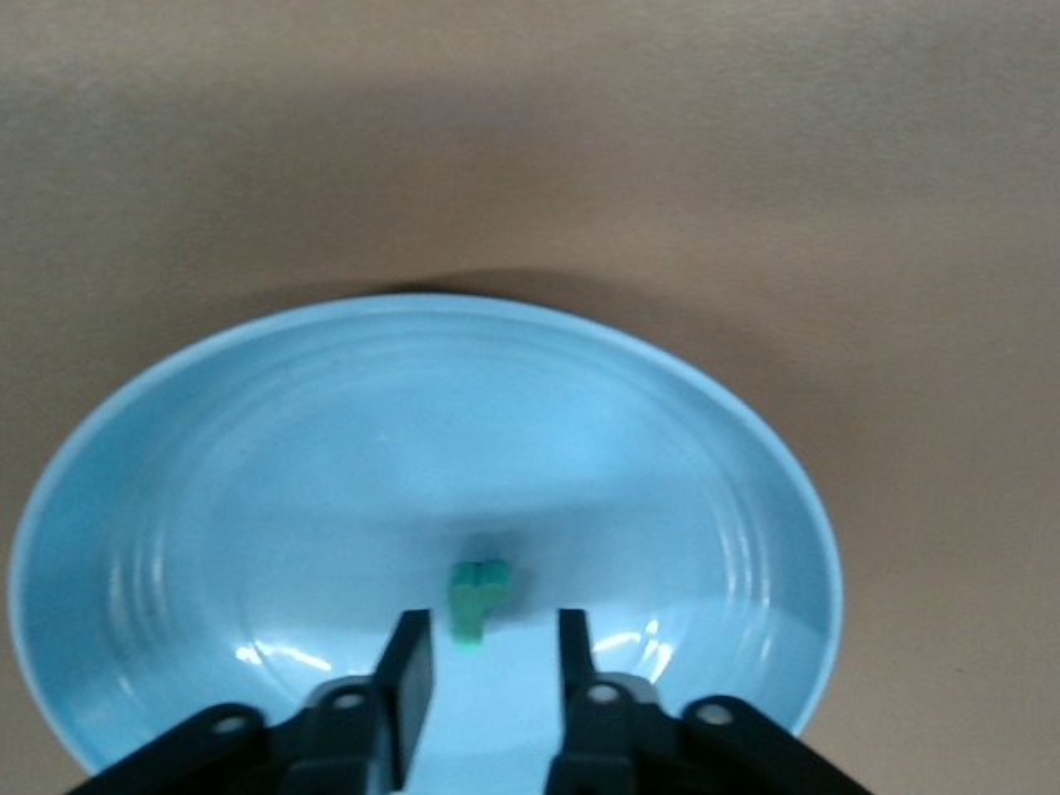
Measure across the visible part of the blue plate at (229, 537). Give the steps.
Physical span ~ 18.1 cm
Edge pixels: (17, 544), (833, 544)
Apparent span = 833 - 17 = 816 px
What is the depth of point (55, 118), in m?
0.124
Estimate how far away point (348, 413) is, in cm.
15.1
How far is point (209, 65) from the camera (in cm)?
12.2
